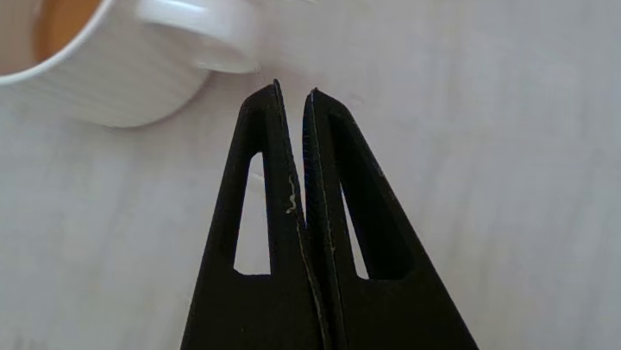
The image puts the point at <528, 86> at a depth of 23 centimeters.
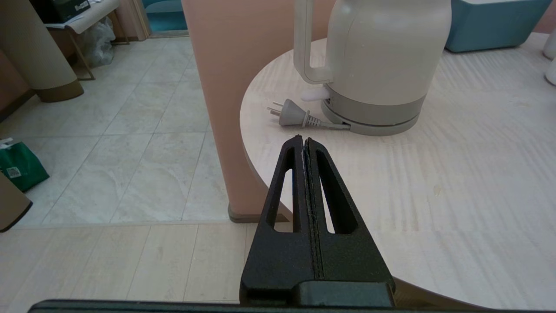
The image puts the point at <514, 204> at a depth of 30 centimeters.
